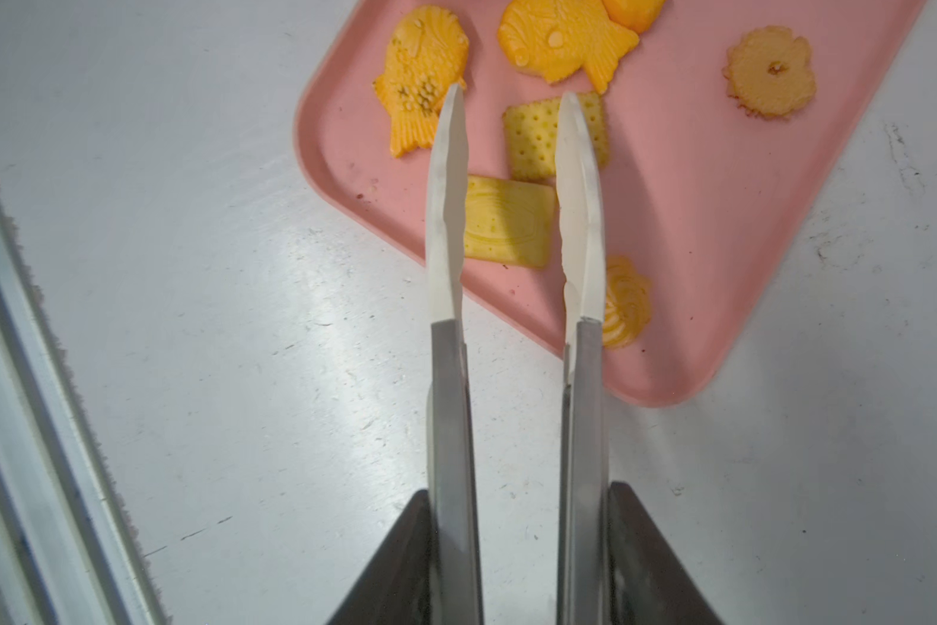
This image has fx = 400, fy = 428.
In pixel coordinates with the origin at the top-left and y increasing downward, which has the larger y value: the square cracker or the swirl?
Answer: the swirl
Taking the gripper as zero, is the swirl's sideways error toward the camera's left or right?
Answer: right
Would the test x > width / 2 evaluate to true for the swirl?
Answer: yes
